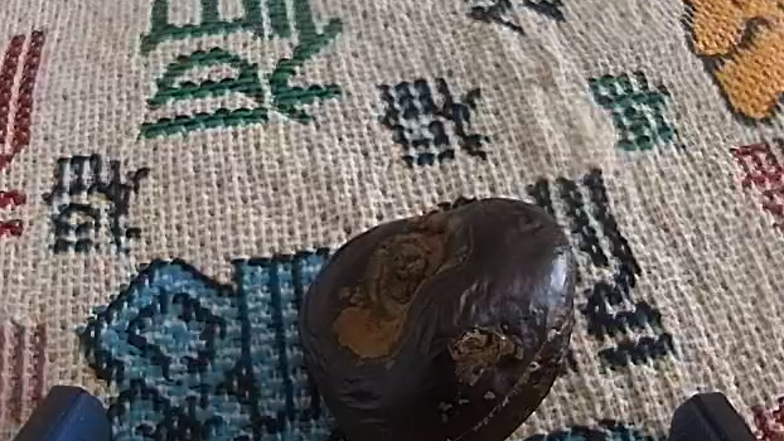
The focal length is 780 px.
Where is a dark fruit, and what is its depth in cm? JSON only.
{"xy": [440, 335], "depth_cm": 9.5}
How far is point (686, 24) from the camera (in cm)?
17.3
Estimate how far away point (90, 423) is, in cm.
10.5
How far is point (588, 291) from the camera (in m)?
0.131
